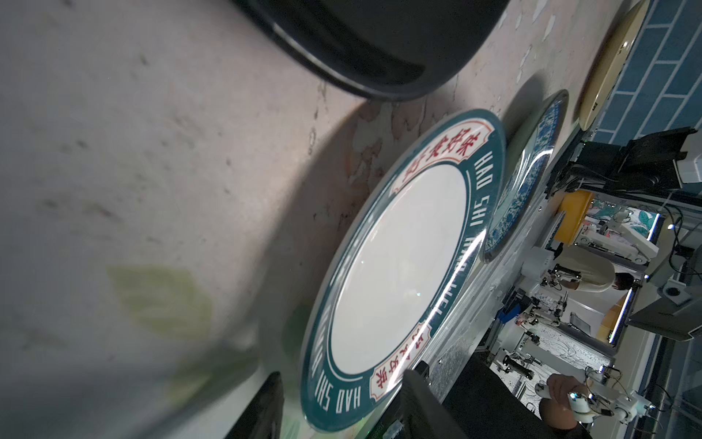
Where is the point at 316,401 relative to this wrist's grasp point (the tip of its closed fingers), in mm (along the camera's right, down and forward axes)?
(-10, 16, 15)

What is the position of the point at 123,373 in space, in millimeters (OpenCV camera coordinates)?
(-56, 32, 63)

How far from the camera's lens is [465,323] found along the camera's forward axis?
0.408 meters

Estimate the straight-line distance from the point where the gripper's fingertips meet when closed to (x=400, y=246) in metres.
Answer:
0.070

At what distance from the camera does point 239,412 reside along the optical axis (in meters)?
0.102

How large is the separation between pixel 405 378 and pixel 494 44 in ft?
0.514

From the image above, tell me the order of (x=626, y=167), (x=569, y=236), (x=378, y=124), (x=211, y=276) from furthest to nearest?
(x=569, y=236)
(x=626, y=167)
(x=378, y=124)
(x=211, y=276)

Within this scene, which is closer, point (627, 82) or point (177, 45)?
point (177, 45)

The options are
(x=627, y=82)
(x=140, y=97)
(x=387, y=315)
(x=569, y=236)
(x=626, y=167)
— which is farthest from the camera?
(x=569, y=236)

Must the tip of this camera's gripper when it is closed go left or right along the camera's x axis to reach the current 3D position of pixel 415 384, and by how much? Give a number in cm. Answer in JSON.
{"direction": "right", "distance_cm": 2.6}

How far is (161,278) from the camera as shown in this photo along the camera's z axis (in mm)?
61

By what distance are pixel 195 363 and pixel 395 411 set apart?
27.2cm

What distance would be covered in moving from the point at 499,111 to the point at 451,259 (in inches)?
4.09

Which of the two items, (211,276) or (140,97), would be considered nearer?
(140,97)

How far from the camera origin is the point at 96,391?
60 mm

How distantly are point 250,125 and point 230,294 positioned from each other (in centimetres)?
4.6

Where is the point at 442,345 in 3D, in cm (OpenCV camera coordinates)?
(14.4, 14.0, 34.8)

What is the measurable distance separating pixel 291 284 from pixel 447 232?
0.409ft

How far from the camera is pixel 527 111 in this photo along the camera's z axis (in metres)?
0.210

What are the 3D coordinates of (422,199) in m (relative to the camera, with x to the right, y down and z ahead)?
(0.043, -0.020, 0.129)

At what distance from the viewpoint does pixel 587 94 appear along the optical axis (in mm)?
349

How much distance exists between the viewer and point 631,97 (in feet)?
1.981

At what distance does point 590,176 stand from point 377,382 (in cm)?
56.7

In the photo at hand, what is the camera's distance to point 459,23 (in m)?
0.077

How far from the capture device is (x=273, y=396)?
8.0 cm

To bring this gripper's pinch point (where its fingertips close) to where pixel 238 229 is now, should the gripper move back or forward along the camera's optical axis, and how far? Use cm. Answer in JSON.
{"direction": "back", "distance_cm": 2.4}

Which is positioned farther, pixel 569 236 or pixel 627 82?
pixel 569 236
